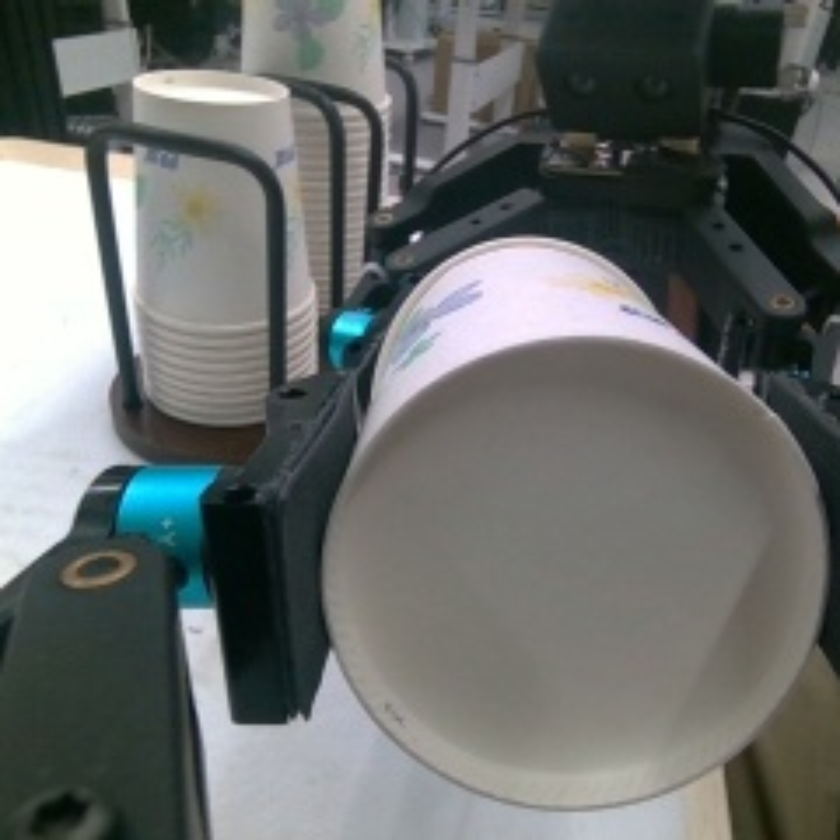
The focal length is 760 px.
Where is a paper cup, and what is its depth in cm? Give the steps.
Position in the image: (575, 537)
Opposite edges: (385, 729), (715, 372)
Apparent size = sqrt((715 - 385)^2 + (729 - 372)^2) = 486 px
Real size: about 5.3 cm
Depth = focal length * real size / apparent size = 760 * 5.3 / 486 = 8.3 cm
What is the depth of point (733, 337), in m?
0.182
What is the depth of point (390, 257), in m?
0.203
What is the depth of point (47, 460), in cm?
29.8
